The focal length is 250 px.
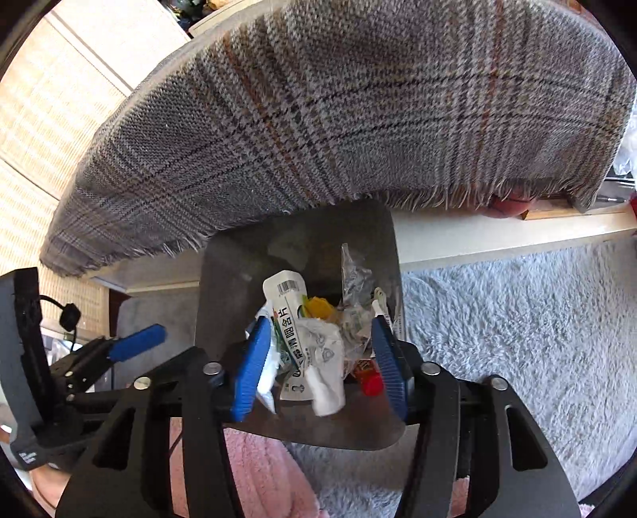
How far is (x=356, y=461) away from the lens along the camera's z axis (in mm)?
302

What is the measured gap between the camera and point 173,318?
52.8 centimetres

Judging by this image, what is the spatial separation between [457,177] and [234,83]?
150mm

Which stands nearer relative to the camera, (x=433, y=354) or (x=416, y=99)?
(x=416, y=99)

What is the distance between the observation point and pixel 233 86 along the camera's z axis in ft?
0.291

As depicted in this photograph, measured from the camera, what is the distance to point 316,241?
0.198m

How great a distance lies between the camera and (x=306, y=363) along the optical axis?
0.258 m

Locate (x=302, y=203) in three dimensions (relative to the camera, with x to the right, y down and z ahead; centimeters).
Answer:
(-1.2, -4.6, 18.6)

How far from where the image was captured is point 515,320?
0.958ft

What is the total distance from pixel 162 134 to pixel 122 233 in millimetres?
172

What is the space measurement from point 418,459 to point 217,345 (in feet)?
0.669

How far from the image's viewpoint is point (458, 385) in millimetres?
62

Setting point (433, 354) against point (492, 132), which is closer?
point (492, 132)

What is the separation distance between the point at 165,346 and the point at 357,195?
601mm

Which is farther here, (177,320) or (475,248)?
(177,320)

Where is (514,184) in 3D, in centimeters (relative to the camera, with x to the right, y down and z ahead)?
(15.3, -6.1, 13.7)

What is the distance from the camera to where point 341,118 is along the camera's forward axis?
110 millimetres

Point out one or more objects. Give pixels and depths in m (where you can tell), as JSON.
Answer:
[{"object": "white baseboard", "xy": [498, 235], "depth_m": 0.304}, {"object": "trash", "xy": [323, 351]}, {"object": "white barcoded sachet", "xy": [289, 303], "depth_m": 0.293}]
